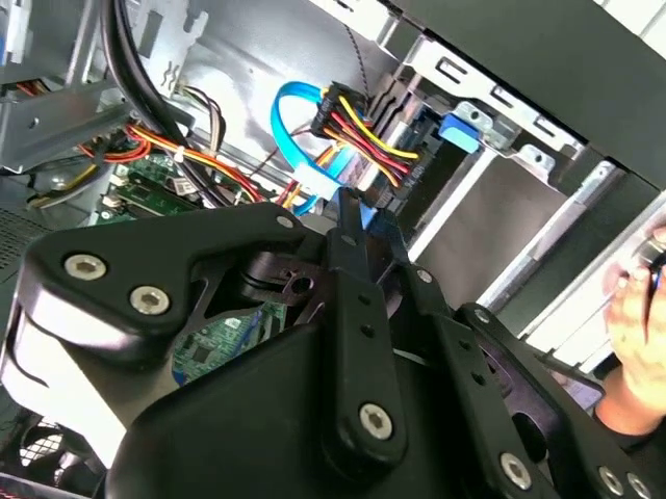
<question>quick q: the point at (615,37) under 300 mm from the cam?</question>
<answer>yes</answer>
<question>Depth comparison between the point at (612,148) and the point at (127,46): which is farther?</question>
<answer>the point at (127,46)</answer>
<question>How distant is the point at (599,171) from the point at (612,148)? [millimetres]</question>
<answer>13 mm</answer>
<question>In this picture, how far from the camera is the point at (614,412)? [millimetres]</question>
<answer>485 mm</answer>
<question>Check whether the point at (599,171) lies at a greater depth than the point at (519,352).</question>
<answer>yes</answer>
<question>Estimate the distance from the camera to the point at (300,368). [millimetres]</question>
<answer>78 mm</answer>
